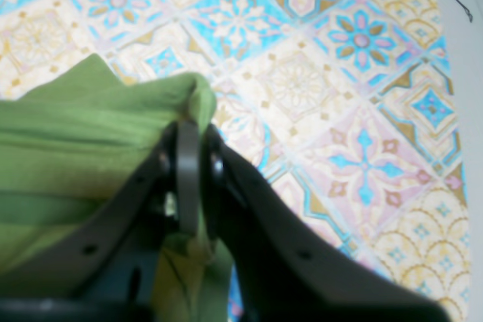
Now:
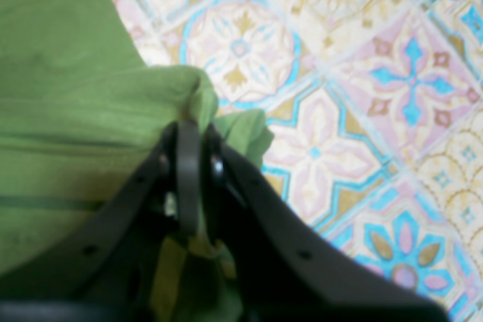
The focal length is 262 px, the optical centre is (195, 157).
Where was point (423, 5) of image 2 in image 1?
[372, 98]
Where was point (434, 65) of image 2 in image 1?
[383, 151]
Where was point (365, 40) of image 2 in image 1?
[323, 130]
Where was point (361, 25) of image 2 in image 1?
[319, 118]
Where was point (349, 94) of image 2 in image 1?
[312, 178]
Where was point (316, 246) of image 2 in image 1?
on the gripper
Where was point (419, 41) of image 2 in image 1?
[369, 131]
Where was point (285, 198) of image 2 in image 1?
hidden
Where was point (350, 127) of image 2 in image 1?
[314, 207]
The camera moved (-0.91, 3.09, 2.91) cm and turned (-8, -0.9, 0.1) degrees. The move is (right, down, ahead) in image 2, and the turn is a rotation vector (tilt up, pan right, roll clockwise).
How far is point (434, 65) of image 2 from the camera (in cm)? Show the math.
Same point in image 1: (383, 151)
Lens distortion: small
Without the rotation = (383, 151) rotated by (8, 0.9, -0.1) degrees = (392, 113)
Shift in y = 113 − 65 = 48 px
Pixels from centre = 113 − 157 = -44 px
Depth = (focal length × move down − pixels from centre × move ahead) / shift = (262 × 3.09 − (-44) × 2.91) / 48 = (809.58 − (-128.04)) / 48 = 937.62 / 48 = 19.5 cm
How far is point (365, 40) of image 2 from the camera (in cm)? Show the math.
Same point in image 1: (323, 130)
Lens distortion: small
Without the rotation = (323, 130) rotated by (8, 0.9, -0.1) degrees = (331, 92)
Shift in y = 92 − 40 = 52 px
Pixels from centre = 92 − 157 = -65 px
Depth = (focal length × move down − pixels from centre × move ahead) / shift = (262 × 3.09 − (-65) × 2.91) / 52 = (809.58 − (-189.15)) / 52 = 998.73 / 52 = 19.2 cm
